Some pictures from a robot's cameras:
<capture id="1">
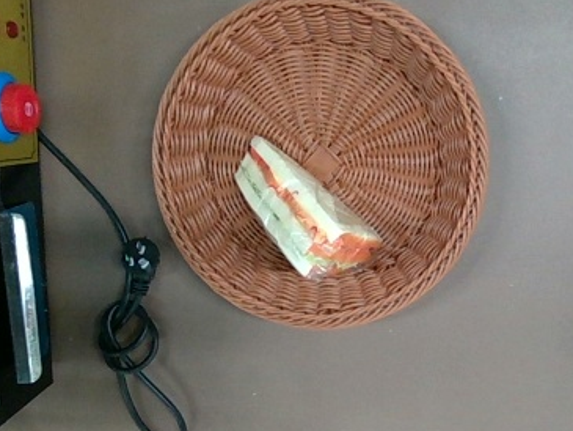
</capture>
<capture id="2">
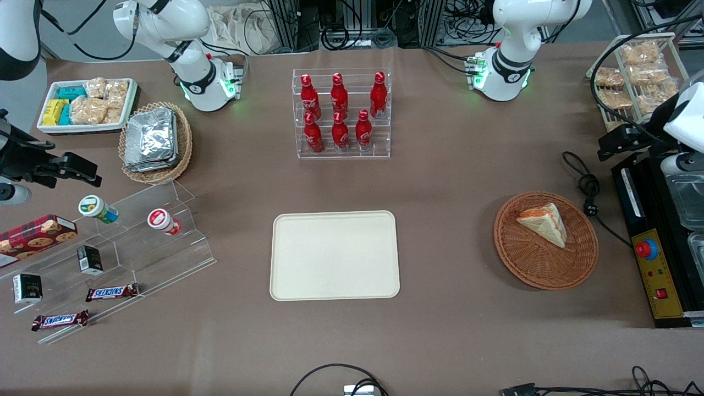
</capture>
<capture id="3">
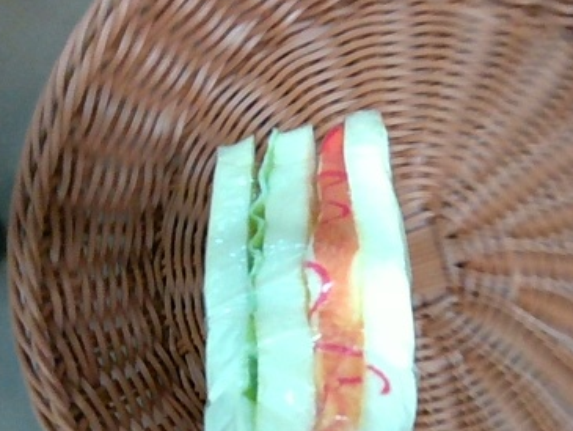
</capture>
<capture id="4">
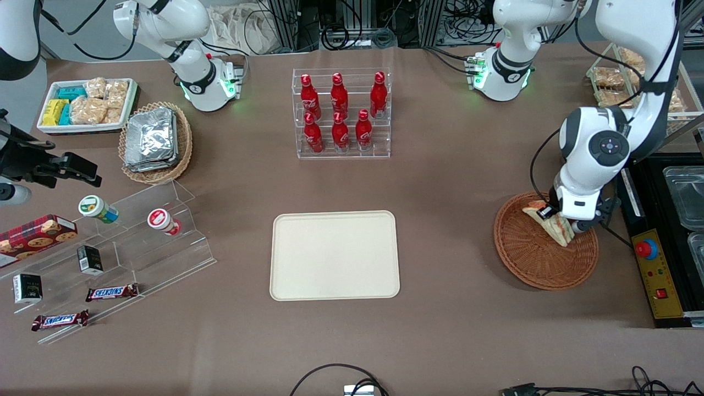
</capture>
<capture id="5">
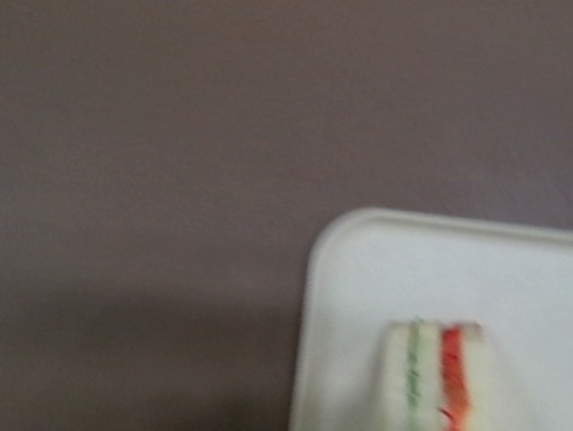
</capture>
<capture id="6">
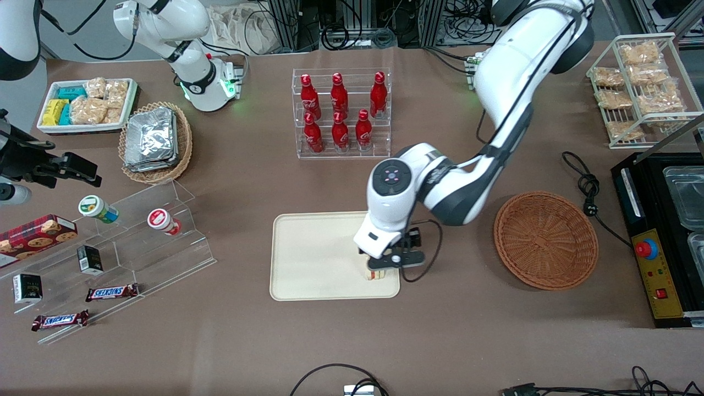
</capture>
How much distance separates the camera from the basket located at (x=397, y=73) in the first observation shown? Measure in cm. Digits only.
55.3

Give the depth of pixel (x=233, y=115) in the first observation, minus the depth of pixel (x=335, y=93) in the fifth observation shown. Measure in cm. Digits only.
24.6

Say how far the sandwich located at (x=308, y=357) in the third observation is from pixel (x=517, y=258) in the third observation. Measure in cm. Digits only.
13.5

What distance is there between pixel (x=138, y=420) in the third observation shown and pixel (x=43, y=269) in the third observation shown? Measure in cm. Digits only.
6.9

